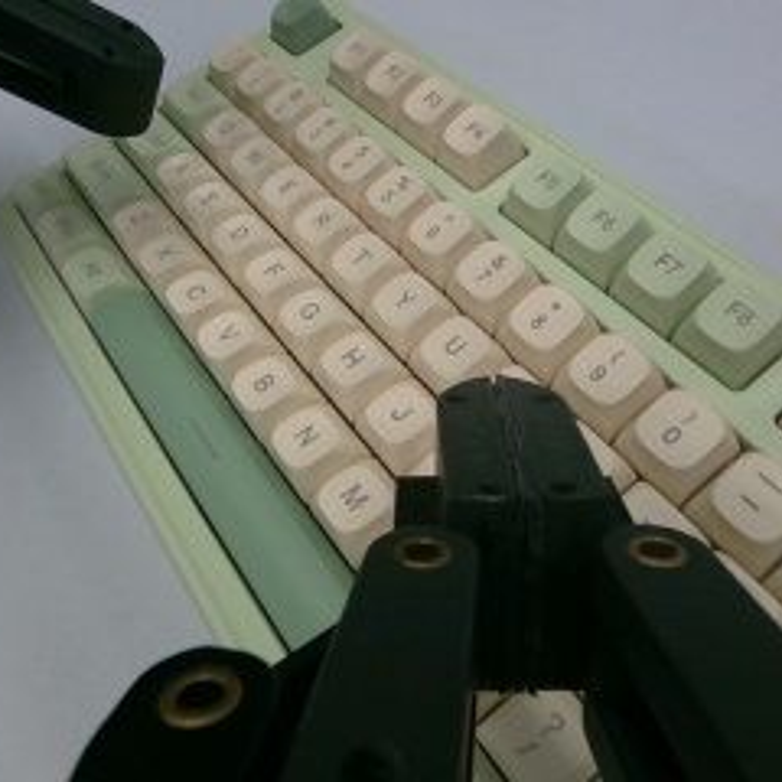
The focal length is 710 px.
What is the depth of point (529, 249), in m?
0.174
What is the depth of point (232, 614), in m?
0.143
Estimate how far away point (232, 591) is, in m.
0.145
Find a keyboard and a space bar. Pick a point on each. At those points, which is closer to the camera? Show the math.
Keyboard: at (343, 246), depth ≈ 18.3 cm
Space bar: at (291, 565), depth ≈ 14.2 cm
Compare the depths: 14.2 < 18.3
Closer: space bar
